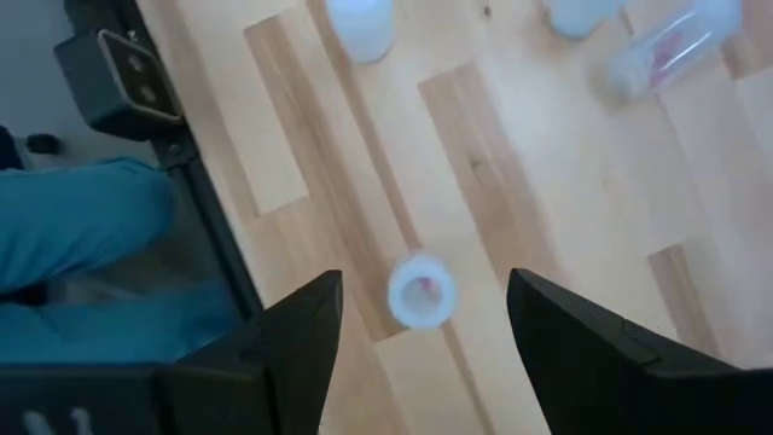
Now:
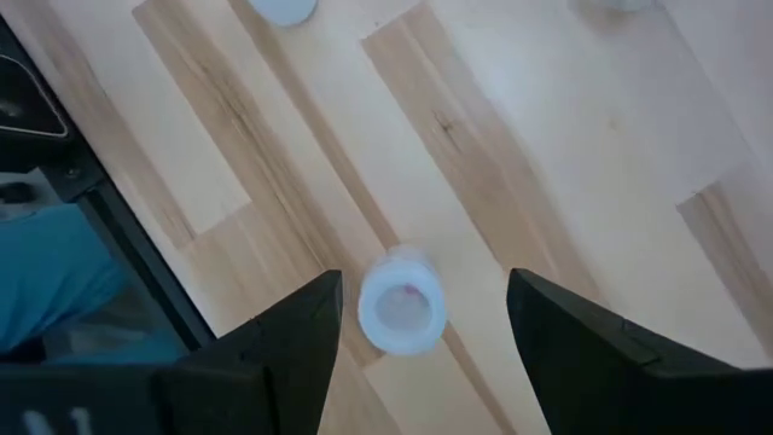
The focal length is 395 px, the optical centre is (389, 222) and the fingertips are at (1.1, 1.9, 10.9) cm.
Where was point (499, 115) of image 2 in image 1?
[517, 159]
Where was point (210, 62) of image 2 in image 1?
[296, 80]
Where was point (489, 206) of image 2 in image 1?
[497, 232]
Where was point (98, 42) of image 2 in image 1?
[212, 50]
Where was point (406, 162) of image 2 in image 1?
[437, 186]
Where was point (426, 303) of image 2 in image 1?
[441, 295]
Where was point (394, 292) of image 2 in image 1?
[417, 282]
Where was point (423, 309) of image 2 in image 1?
[437, 298]
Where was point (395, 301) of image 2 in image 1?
[417, 289]
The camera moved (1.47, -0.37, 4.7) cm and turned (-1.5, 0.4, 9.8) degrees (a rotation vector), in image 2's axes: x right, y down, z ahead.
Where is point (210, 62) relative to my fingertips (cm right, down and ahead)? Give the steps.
In image 1: (296, 80)
Lens distortion: small
Without the rotation = (296, 80) rotated by (1.5, -0.4, -9.8) degrees = (268, 86)
Disparity in x = 268 - 210 = 58 px
Pixels from centre = 268 - 389 = -121 px
Depth = (focal length * move right - pixels from centre * move ahead) / disparity = (395 * 1.47 - (-121) * 4.7) / 58 = (580.65 - (-568.7)) / 58 = 1149.35 / 58 = 19.8 cm
Right of the camera ~ -9.1 cm
Down from the camera ~ -8.1 cm
From the fingertips = (right, down, depth) - fingertips = (-9.1, -8.1, 19.8) - (1.1, 1.9, 10.9) = (-10.2, -10.0, 8.9) cm
Between the fingers? no
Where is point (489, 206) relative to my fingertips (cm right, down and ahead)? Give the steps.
In image 1: (497, 232)
Lens distortion: small
Without the rotation = (497, 232) rotated by (1.5, -0.4, -9.8) degrees = (493, 203)
Disparity in x = 493 - 489 = 4 px, too small to triangulate
Depth ~ 19.5 cm
Right of the camera = (x - centre x) * depth / focal length = (489 - 389) * 19.5 / 395 = 4.9 cm
Down from the camera = (y - centre y) * depth / focal length = (206 - 222) * 19.5 / 395 = -0.8 cm
From the fingertips = (right, down, depth) - fingertips = (4.9, -0.8, 19.5) - (1.1, 1.9, 10.9) = (3.8, -2.7, 8.6) cm
Between the fingers? no
